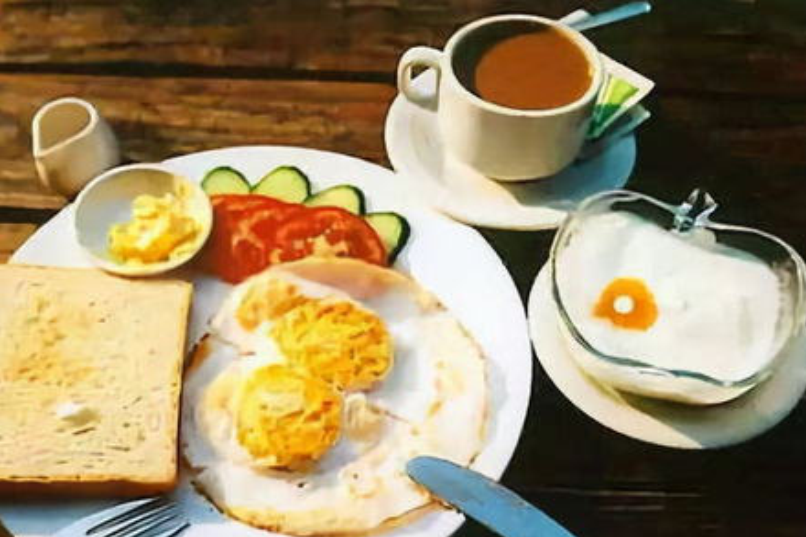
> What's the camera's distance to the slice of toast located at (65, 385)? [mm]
930
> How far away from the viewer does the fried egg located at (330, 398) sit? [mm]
918
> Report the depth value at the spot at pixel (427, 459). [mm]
905
